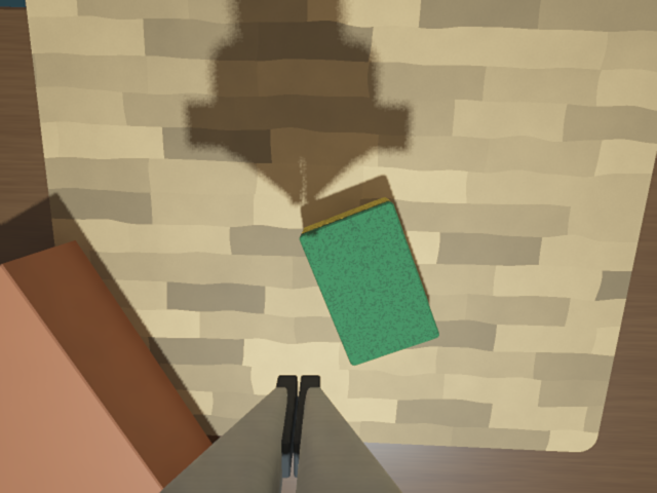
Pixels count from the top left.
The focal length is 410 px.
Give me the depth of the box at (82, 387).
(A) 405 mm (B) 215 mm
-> B
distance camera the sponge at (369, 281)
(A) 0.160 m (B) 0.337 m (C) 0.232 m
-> C
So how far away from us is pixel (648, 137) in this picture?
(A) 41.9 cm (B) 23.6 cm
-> B
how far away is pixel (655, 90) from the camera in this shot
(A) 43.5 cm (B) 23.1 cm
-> B
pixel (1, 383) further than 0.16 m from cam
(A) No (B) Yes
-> B
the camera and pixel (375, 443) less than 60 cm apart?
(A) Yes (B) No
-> A
